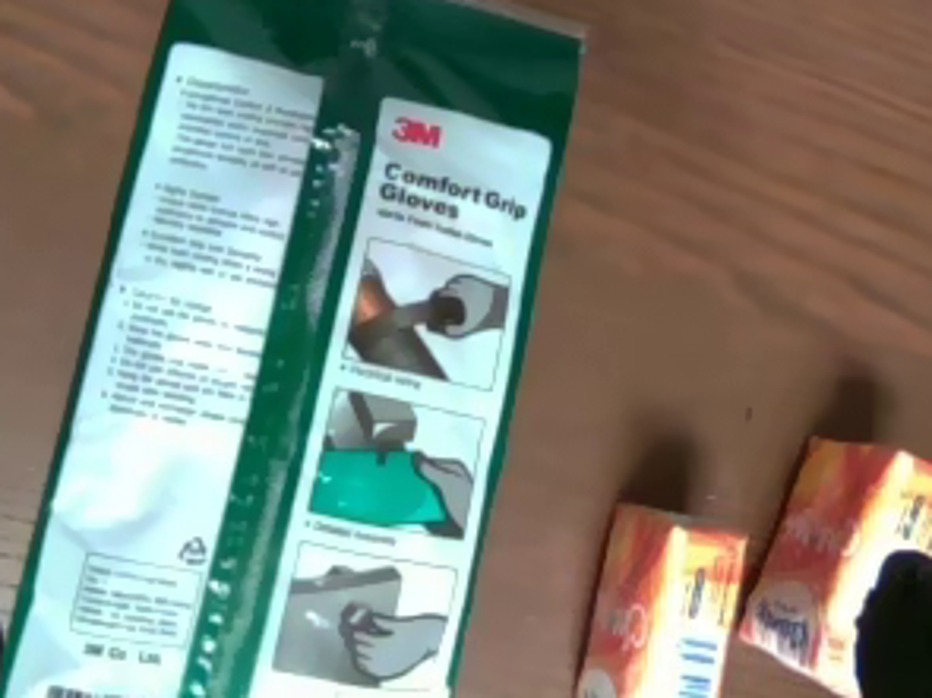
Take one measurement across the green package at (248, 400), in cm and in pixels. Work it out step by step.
Real span ≈ 13.4 cm
Opposite edges: (79, 366), (501, 451)
Span in pixels = √((501 - 79)² + (451 - 366)²) = 430 px
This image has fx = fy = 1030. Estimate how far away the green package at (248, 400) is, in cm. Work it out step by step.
Depth = focal length × real span / span in pixels = 1030 × 13.4 / 430 = 32.1 cm
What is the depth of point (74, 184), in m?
0.324
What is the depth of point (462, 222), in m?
0.335
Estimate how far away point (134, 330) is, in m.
0.314
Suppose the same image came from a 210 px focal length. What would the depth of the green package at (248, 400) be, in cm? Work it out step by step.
Depth = focal length × real span / span in pixels = 210 × 13.4 / 430 = 6.5 cm
